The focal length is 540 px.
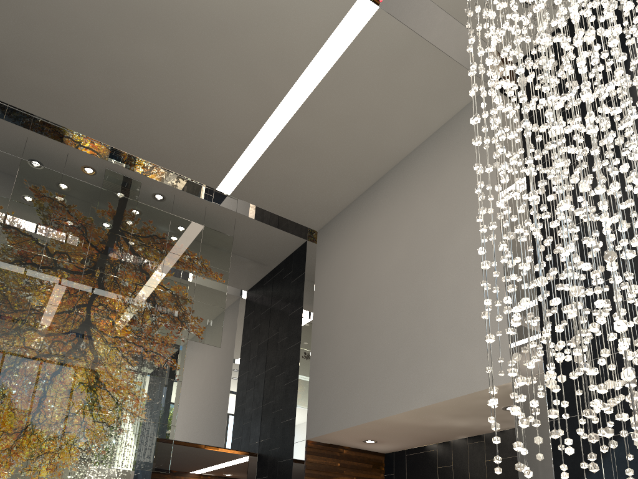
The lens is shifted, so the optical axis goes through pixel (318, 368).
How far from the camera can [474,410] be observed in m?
5.22

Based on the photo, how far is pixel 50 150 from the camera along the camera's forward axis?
662 centimetres

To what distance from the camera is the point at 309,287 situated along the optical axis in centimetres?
781

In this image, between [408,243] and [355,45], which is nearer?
[355,45]

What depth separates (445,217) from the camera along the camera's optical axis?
18.2ft

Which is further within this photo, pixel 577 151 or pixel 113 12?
pixel 113 12

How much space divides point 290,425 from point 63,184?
414 centimetres

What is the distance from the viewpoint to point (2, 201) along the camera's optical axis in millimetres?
6071

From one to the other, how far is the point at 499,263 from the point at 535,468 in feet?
6.04

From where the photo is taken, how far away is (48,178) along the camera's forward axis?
6422 millimetres

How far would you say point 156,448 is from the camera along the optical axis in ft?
20.7

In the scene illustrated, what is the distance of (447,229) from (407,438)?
251 centimetres

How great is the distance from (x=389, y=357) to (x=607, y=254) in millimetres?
3797

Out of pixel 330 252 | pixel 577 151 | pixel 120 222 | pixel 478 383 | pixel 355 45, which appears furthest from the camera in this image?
pixel 330 252

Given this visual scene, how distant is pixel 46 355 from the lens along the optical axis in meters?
5.91

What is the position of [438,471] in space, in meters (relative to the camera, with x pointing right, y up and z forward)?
(1.48, -1.27, 6.61)

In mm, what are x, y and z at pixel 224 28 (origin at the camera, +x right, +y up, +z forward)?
(-871, 3139, 4960)

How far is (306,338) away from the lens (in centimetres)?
754

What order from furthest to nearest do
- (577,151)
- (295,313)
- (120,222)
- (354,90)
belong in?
(295,313)
(120,222)
(354,90)
(577,151)

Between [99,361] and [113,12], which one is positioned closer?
[113,12]

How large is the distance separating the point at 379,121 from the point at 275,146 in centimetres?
126

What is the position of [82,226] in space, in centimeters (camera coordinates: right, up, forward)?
(-286, 172, 650)

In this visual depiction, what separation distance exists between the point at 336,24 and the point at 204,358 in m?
4.65
